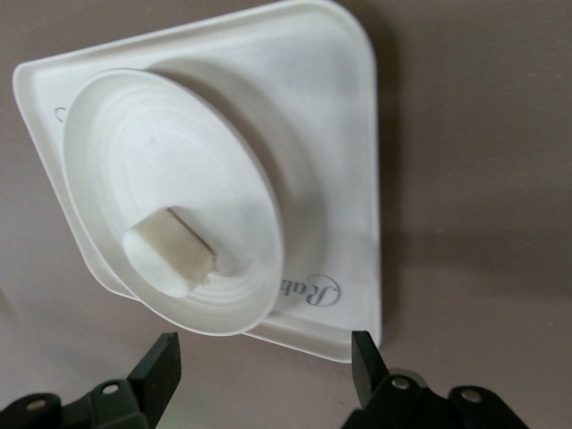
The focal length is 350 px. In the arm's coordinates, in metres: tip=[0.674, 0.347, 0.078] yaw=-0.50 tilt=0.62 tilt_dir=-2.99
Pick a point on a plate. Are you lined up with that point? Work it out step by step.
Plate: pixel (143, 143)
Where the gripper would land if lowered vertically: (329, 261)
Gap right in the image ≈ -0.147 m
Gap up in the image ≈ 0.060 m
Image right, in the arm's axes = (cos(yaw), sin(yaw)) = (cos(-0.50), sin(-0.50)) = (0.878, -0.479)
Image up, in the arm's axes = (-sin(yaw), cos(yaw)) = (0.479, 0.878)
Move = gap right * image right + gap up * image up = -0.147 * (0.878, -0.479) + 0.060 * (0.479, 0.878) = (-0.100, 0.123) m
Goal = tip + move = (0.674, 0.347) + (-0.100, 0.123) = (0.574, 0.470) m
Length of the move = sqrt((-0.100)^2 + 0.123^2) = 0.159 m
Lined up (within 0.02 m)? 0.159 >= 0.02, so no
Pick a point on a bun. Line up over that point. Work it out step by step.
Bun: pixel (171, 252)
Where the gripper would land if lowered vertically: (329, 261)
Gap right in the image ≈ -0.105 m
Gap up in the image ≈ -0.006 m (measured parallel to the ground, though from here the point appears above the landing spot)
Image right, in the arm's axes = (cos(yaw), sin(yaw)) = (cos(-0.50), sin(-0.50)) = (0.878, -0.479)
Image up, in the arm's axes = (-sin(yaw), cos(yaw)) = (0.479, 0.878)
Move = gap right * image right + gap up * image up = -0.105 * (0.878, -0.479) + (-0.006) * (0.479, 0.878) = (-0.095, 0.045) m
Goal = tip + move = (0.674, 0.347) + (-0.095, 0.045) = (0.579, 0.392) m
Length of the move = sqrt((-0.095)^2 + 0.045^2) = 0.105 m
Lined up before moving (within 0.02 m)? 0.105 >= 0.02, so no
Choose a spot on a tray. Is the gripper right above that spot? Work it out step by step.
Tray: pixel (331, 107)
Where the gripper would land if lowered vertically: (329, 261)
Gap right in the image ≈ -0.003 m
Gap up in the image ≈ 0.096 m
Image right, in the arm's axes = (cos(yaw), sin(yaw)) = (cos(-0.50), sin(-0.50)) = (0.878, -0.479)
Image up, in the arm's axes = (-sin(yaw), cos(yaw)) = (0.479, 0.878)
Move = gap right * image right + gap up * image up = -0.003 * (0.878, -0.479) + 0.096 * (0.479, 0.878) = (0.043, 0.086) m
Goal = tip + move = (0.674, 0.347) + (0.043, 0.086) = (0.717, 0.433) m
Length of the move = sqrt(0.043^2 + 0.086^2) = 0.096 m
Lined up (within 0.02 m)? 0.096 >= 0.02, so no
